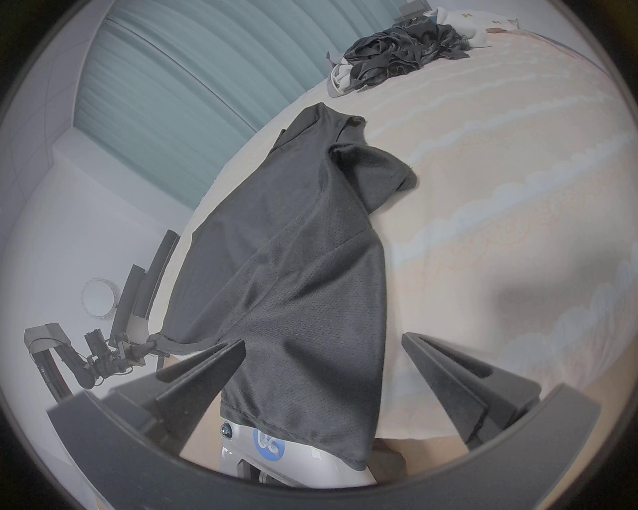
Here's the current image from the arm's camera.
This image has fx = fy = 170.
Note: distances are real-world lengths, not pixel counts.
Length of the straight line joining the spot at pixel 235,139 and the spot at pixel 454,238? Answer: approximately 2.01 meters
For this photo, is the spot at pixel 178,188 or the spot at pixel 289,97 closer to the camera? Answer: the spot at pixel 289,97
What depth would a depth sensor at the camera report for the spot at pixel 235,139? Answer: approximately 1.45 meters
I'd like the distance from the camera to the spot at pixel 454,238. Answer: approximately 0.08 meters
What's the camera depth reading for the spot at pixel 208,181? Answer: approximately 1.84 meters
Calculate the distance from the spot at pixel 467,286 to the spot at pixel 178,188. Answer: approximately 2.82 meters
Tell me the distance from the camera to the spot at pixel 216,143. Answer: approximately 1.45 meters
